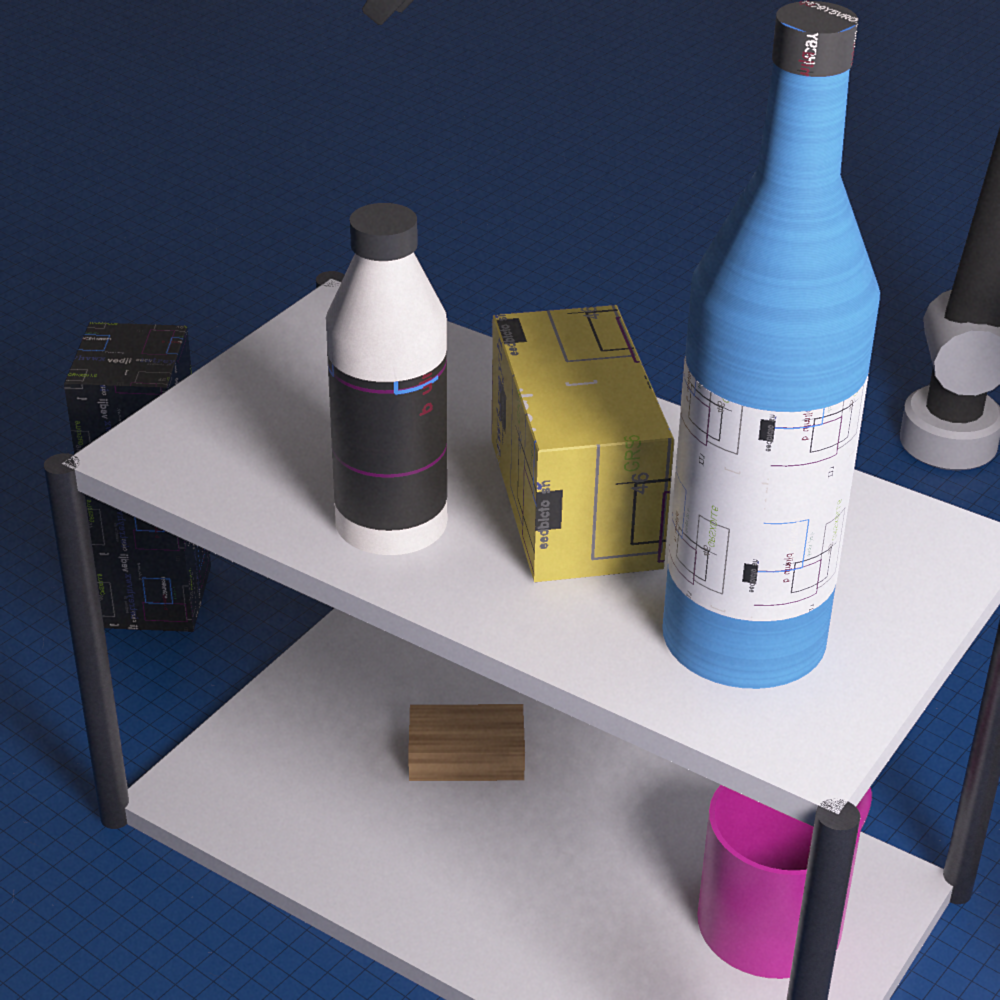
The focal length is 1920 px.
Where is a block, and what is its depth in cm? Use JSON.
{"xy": [466, 742], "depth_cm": 115.2}
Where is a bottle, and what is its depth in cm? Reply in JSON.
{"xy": [387, 390], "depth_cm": 87.8}
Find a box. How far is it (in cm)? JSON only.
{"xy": [580, 443], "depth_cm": 87.8}
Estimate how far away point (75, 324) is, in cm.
159.2
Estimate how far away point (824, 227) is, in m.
0.742
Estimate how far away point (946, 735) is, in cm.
121.5
